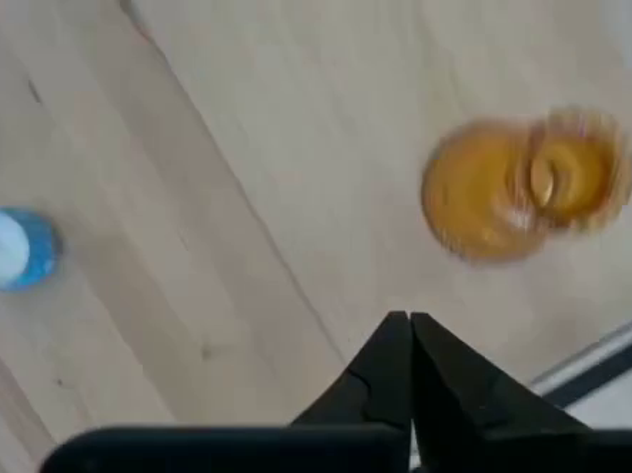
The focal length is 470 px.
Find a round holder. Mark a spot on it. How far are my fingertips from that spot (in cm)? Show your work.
Where the fingertips would meet: pixel (413, 333), depth ~ 10.9 cm
Round holder: pixel (33, 222), depth ~ 34.6 cm
Ahead = object depth - fingertip depth = 34.6 - 10.9 = 23.7 cm
Right of the fingertips ~ -26.3 cm
Down from the fingertips ~ -4.2 cm
Straight-line distance = sqrt(ahead**2 + right**2 + down**2) = sqrt(23.7**2 + (-26.3)**2 + (-4.2)**2) = 35.7 cm
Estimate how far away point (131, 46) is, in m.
0.361
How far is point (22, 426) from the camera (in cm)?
37.7
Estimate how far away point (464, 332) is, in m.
0.231
